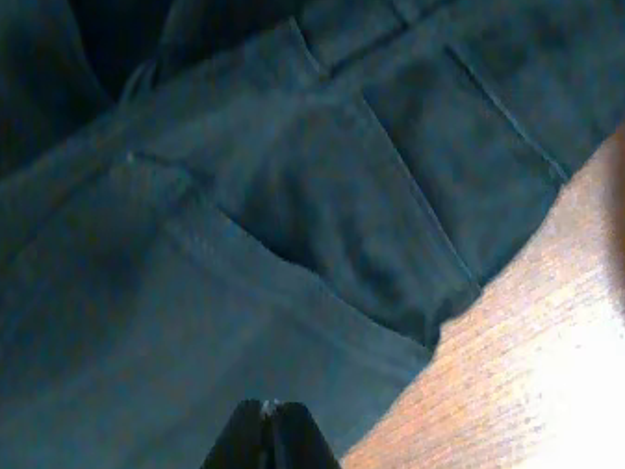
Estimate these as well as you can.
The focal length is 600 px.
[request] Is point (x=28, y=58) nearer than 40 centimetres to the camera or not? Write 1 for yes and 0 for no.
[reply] 1
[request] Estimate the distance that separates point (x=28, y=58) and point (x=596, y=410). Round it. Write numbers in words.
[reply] twenty-nine centimetres
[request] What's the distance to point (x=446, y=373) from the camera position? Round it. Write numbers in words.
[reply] twenty-seven centimetres
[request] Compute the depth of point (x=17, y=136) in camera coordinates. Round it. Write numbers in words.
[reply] twenty-six centimetres
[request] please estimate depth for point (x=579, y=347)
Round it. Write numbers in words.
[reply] twenty-six centimetres
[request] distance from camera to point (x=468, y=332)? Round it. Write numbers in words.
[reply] twenty-seven centimetres
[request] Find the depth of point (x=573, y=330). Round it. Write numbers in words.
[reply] twenty-six centimetres
